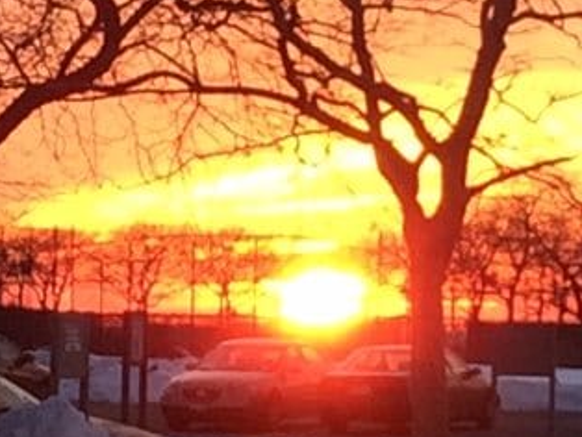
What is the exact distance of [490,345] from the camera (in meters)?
28.9

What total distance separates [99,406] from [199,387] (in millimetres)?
10651

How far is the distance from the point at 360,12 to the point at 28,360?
17.3 meters

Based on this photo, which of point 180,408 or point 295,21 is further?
point 180,408

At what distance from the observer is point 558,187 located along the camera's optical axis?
85.9ft

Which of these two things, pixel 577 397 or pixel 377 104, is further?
pixel 577 397

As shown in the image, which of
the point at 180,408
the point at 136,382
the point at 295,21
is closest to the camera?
the point at 295,21

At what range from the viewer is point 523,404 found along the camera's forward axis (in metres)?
60.2

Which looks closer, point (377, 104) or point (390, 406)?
point (377, 104)

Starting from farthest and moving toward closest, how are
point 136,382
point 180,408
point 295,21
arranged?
1. point 136,382
2. point 180,408
3. point 295,21

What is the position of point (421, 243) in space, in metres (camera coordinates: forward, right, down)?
(25.59, 1.33, 0.25)

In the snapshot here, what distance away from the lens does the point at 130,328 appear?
109 ft

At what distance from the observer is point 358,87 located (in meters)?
25.1

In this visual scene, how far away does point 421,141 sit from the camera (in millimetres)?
25351

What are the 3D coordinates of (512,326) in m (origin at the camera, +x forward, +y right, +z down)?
(28.78, 2.53, 1.24)

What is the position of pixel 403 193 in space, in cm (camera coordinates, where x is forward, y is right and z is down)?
(2557, 114, -25)

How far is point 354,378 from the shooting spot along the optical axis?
42.2 metres

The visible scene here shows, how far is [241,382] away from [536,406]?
18743 mm

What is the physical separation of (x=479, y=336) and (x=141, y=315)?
6294 mm

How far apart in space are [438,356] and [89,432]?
6.15 metres

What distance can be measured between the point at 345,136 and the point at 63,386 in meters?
26.9

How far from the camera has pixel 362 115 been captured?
2566 cm

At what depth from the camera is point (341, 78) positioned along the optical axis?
25.1 meters
